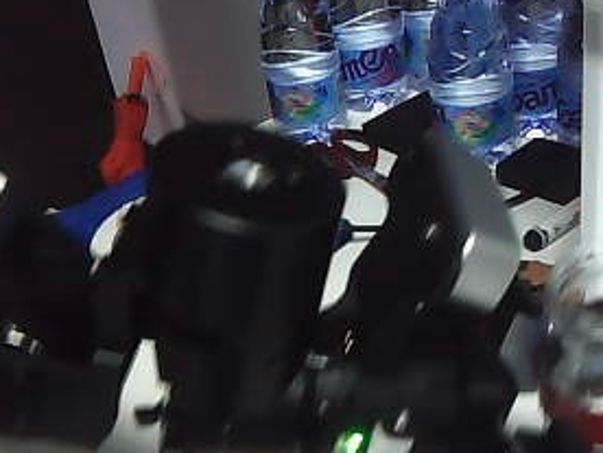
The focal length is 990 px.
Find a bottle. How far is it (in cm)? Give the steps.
Position in the image: (300, 64)
Edge pixels: (260, 43), (332, 37)
Size in pixels = sqrt((332 - 260)^2 + (43 - 37)^2) = 72 px
Physical size: about 6.0 cm
Distance = focal length * physical size / size in pixels = 990 * 6.0 / 72 = 82.5 cm
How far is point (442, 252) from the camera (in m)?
0.31
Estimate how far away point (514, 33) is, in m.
0.79
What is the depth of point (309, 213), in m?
0.31
